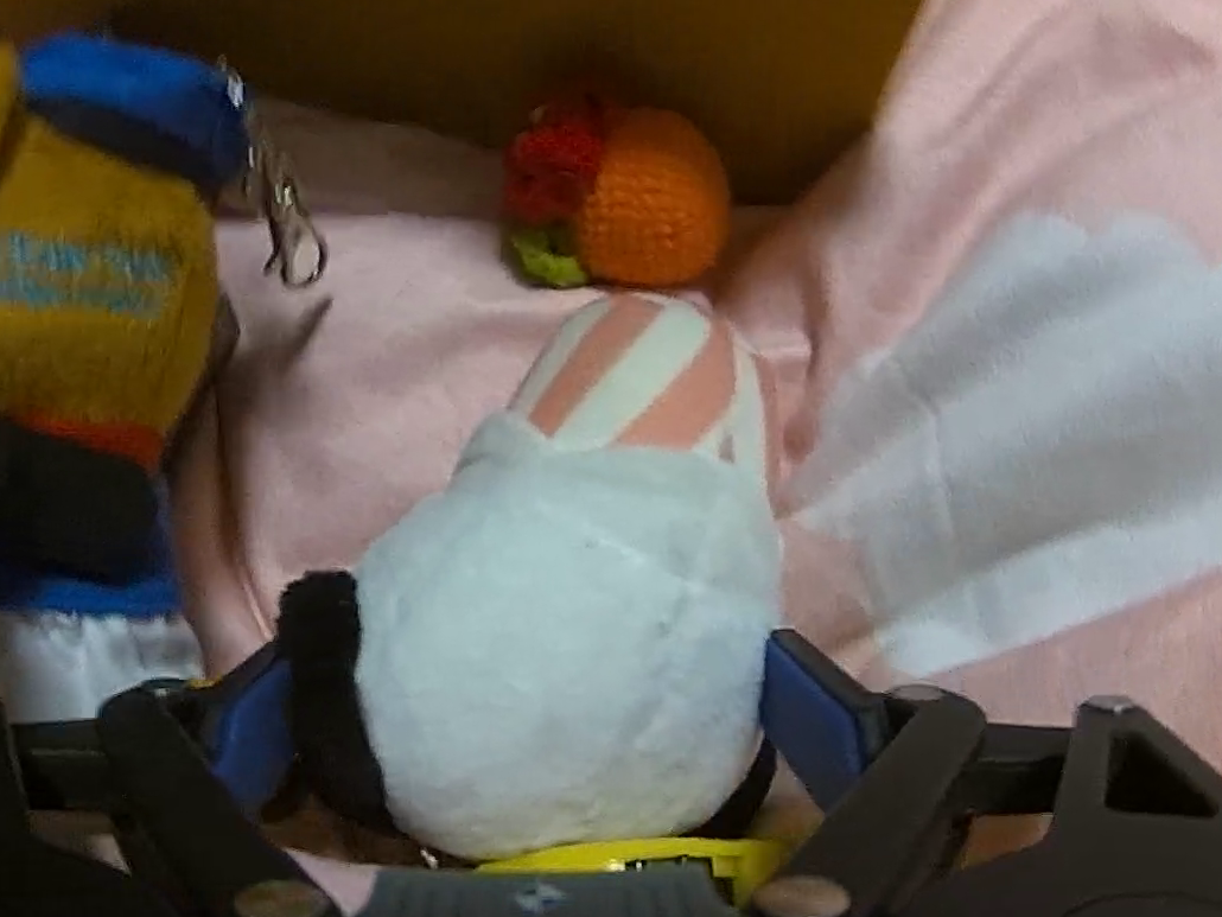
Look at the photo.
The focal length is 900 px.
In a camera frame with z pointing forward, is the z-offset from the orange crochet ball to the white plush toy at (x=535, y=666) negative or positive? Negative
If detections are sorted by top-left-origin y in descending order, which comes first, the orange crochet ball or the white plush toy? The white plush toy
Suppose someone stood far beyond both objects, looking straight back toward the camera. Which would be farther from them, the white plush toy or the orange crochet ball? The white plush toy
